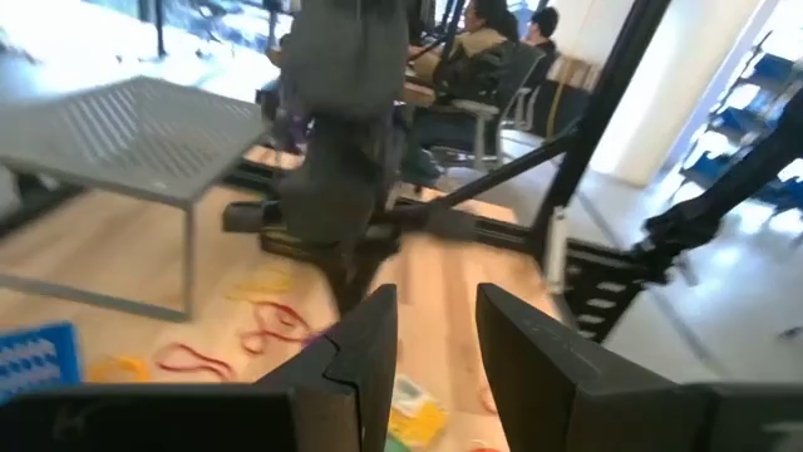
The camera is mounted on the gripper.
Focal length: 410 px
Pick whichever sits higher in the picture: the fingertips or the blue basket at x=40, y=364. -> The fingertips
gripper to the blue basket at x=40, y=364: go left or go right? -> Left
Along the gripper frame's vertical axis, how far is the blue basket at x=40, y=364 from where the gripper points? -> Down 16.1 centimeters
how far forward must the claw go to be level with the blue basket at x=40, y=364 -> 17.5 centimeters
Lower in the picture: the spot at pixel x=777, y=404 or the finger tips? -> The spot at pixel x=777, y=404
